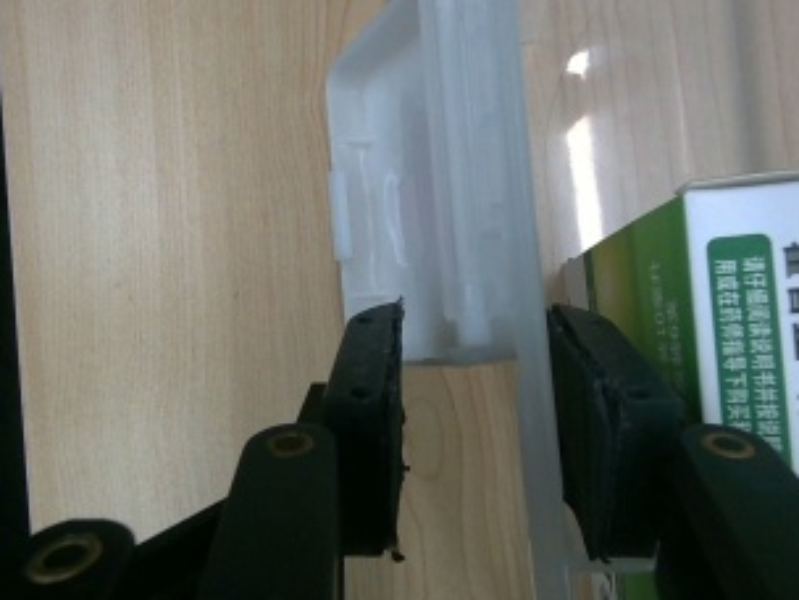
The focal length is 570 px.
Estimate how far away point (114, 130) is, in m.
0.184
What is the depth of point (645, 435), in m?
0.071
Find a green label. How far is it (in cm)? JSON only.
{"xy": [739, 256], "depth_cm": 7.9}
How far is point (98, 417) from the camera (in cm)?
18.1
